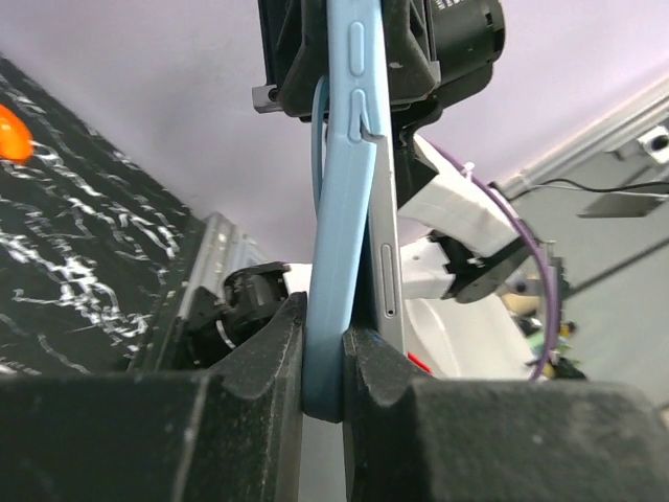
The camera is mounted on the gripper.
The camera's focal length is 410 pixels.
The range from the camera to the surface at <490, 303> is 2.51 metres.
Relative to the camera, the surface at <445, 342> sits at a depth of 1.27 metres.
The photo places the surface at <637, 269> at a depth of 2.51 metres.
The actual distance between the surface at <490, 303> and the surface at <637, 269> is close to 0.94 metres.
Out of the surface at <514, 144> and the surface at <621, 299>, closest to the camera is the surface at <514, 144>.
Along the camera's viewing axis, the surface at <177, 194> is 0.66 metres out.
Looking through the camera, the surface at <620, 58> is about 0.60 metres away.
